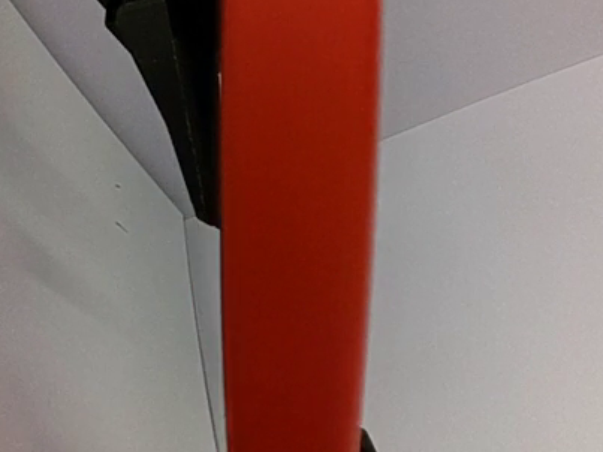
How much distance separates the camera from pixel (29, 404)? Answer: roughly 0.334 m
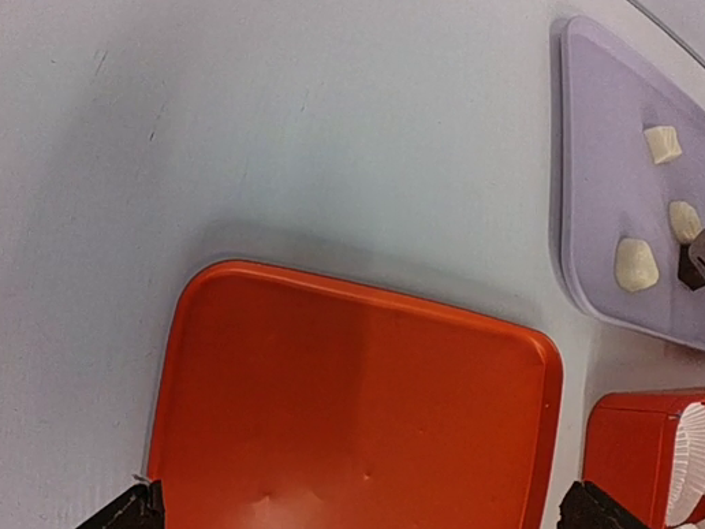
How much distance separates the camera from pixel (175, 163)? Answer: roughly 0.180 m
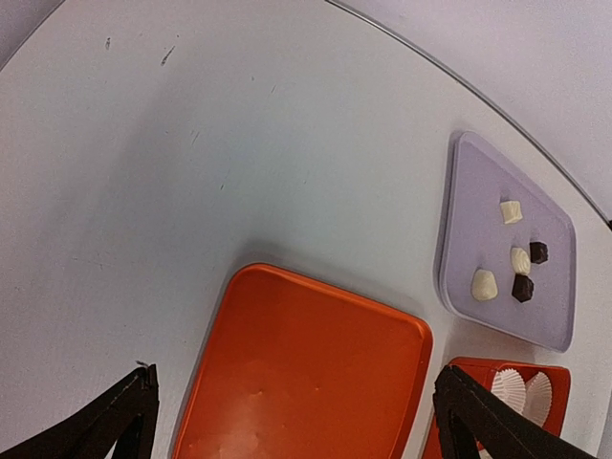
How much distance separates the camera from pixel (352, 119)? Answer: roughly 0.301 m
